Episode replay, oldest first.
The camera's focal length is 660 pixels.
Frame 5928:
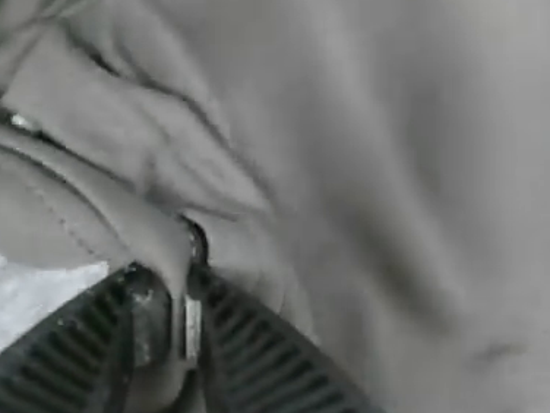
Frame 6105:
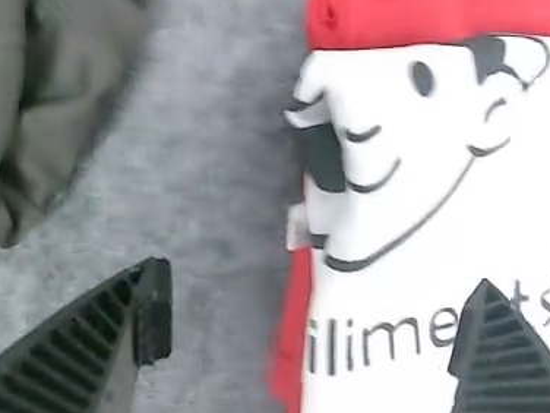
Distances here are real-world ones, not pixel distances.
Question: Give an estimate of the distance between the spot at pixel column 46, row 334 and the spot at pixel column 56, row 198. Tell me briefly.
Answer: Around 12.4 cm, point to point.

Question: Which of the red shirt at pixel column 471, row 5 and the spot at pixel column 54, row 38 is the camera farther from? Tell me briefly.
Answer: Farther: the red shirt at pixel column 471, row 5

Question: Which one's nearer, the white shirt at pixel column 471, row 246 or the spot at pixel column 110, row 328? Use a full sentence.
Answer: The spot at pixel column 110, row 328 is the nearer one.

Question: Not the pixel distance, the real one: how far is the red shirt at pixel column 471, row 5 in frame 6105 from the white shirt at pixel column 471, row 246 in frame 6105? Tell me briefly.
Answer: Around 8.4 cm.

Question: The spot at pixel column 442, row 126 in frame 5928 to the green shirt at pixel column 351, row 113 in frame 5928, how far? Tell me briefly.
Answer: 2.3 cm or so.

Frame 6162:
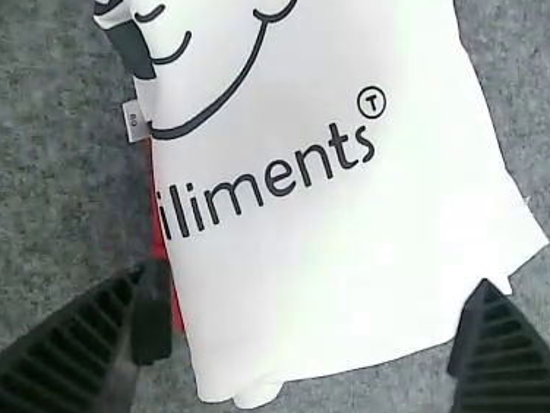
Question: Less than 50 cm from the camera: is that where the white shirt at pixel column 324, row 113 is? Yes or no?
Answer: yes

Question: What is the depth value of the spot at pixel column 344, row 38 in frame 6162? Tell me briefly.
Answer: Estimated at 23.8 cm.

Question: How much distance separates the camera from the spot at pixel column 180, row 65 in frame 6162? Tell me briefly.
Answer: It's roughly 20.6 cm from the lens.

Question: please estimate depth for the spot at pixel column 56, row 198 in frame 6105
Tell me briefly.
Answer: 21.8 cm or so.

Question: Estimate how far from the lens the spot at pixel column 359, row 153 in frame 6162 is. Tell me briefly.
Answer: Its depth is about 24.3 cm.

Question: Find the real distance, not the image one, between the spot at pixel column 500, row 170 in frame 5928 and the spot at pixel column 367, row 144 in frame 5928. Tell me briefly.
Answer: It's about 3.5 cm.

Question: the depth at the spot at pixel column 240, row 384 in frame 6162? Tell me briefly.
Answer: About 23.9 cm from the camera.

